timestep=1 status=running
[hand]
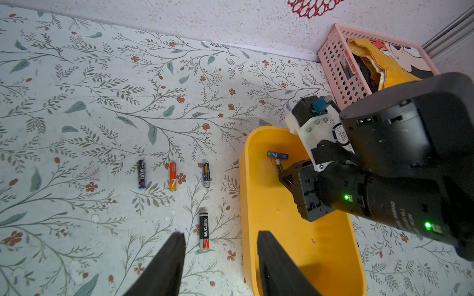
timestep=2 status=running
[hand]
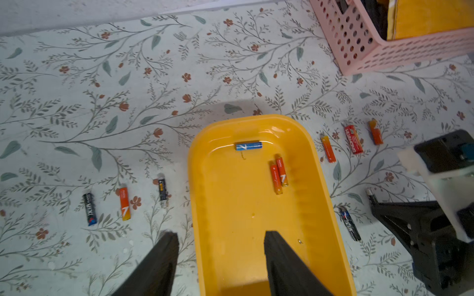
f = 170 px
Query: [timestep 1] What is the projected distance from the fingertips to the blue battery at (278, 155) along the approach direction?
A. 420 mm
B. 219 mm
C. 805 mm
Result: B.
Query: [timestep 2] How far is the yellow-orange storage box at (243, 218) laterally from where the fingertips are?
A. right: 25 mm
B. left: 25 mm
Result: A.
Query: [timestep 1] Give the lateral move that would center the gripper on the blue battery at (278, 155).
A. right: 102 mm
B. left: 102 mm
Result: A.
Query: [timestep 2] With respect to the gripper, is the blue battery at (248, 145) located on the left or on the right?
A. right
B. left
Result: A.
